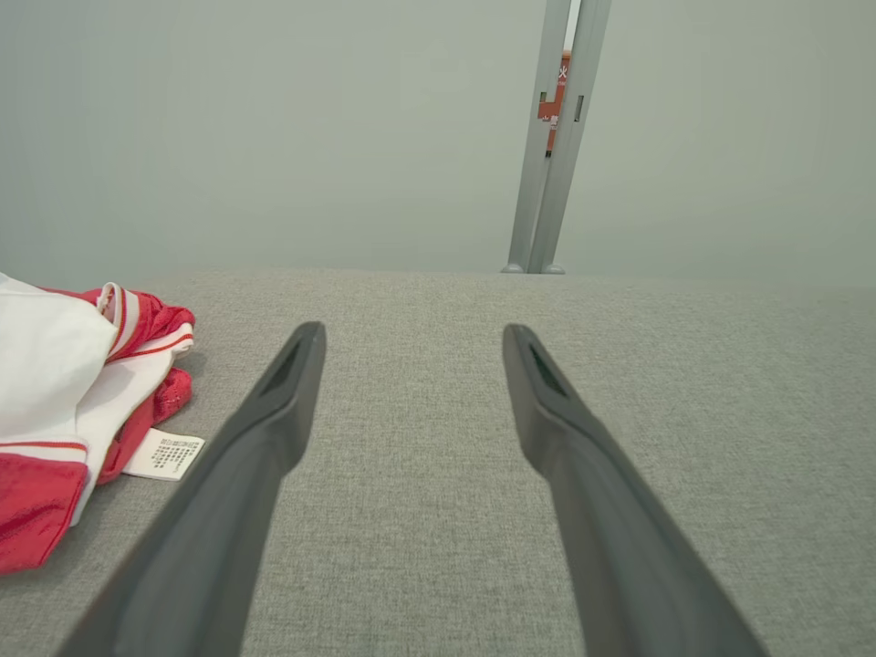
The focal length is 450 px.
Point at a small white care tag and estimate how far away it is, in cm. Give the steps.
Pixel: (163, 457)
Edges: (159, 478), (168, 433)
Size in pixels = sqrt((168 - 159)^2 + (478 - 433)^2) = 46 px
Real size: about 2.4 cm
Depth = focal length * real size / size in pixels = 450 * 2.4 / 46 = 23.5 cm
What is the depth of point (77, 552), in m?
0.189
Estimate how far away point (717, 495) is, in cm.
21.3
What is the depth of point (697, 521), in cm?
20.2
